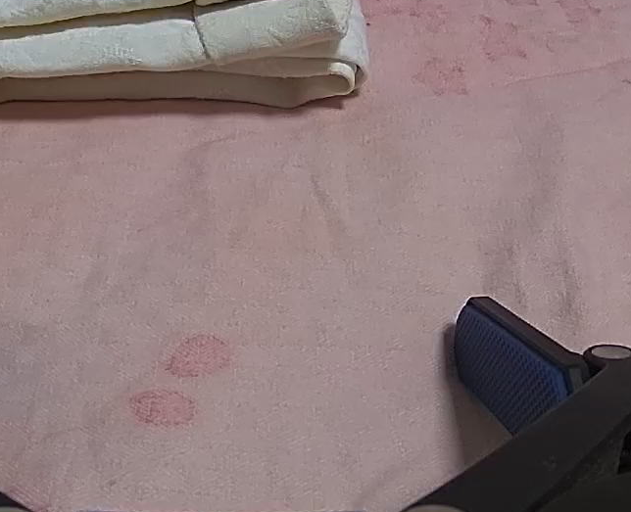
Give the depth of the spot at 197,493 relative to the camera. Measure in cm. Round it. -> 12 cm
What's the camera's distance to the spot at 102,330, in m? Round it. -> 0.15 m
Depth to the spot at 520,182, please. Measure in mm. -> 181 mm
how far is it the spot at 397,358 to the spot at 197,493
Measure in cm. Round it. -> 5 cm
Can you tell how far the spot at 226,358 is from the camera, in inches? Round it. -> 6 in
